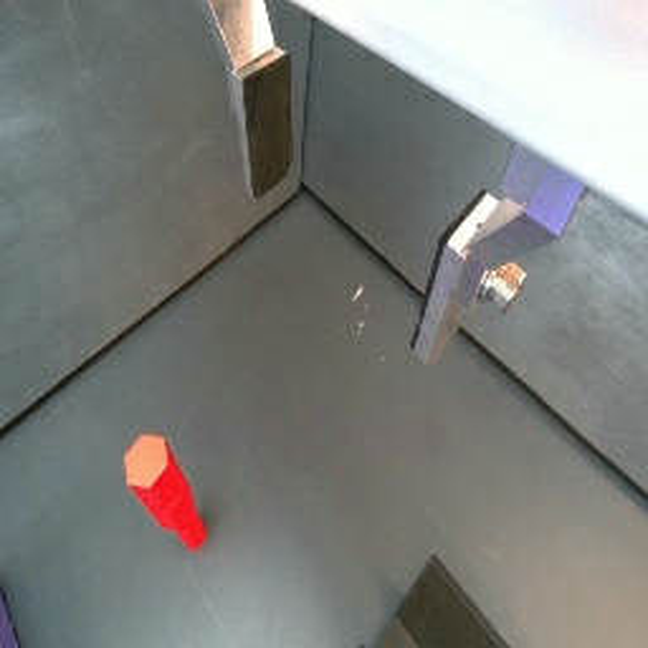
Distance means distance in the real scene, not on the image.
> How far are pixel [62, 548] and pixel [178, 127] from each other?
27.3 cm.
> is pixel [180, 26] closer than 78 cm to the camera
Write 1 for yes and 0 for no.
1
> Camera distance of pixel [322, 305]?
36.9 cm.
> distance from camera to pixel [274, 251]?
40.1 cm.
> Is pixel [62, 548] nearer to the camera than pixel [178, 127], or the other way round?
Pixel [62, 548].
